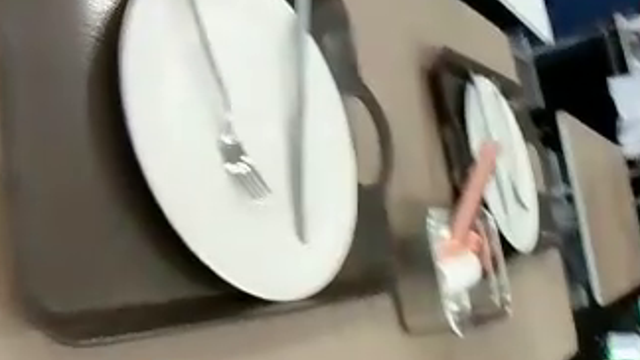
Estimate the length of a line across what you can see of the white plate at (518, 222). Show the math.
Actual size ≈ 26.1 cm
Opposite edges: (480, 78), (527, 252)
Apparent size = √((527 − 480)² + (252 − 78)²) = 180 px
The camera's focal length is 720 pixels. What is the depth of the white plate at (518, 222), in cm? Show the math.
Distance from the camera = focal length × actual size / apparent size = 720 × 26.1 / 180 = 104.4 cm
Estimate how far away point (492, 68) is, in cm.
118.3
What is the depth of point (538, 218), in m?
1.20
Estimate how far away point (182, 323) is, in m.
0.41
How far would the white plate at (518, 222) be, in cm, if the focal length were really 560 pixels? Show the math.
Distance from the camera = focal length × actual size / apparent size = 560 × 26.1 / 180 = 81.2 cm
